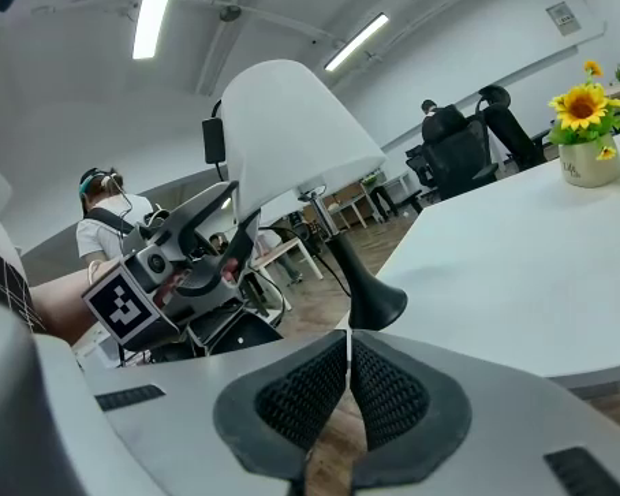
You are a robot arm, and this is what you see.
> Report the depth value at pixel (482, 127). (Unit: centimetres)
83.1 centimetres
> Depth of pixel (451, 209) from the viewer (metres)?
0.502 metres
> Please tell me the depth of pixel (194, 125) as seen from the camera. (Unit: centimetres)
267.9 centimetres
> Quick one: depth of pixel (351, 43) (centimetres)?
204.3 centimetres
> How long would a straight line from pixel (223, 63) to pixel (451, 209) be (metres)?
3.341 metres
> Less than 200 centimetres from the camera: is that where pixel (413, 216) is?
No
